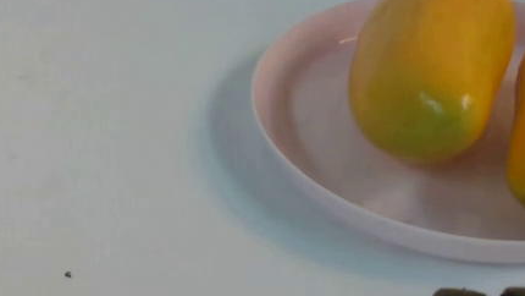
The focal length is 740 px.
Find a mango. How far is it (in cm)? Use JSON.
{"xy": [436, 37], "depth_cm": 28.9}
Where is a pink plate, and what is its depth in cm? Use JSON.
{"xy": [456, 209], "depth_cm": 30.6}
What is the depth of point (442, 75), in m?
0.28
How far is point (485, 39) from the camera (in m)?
0.29
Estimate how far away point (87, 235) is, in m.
0.30
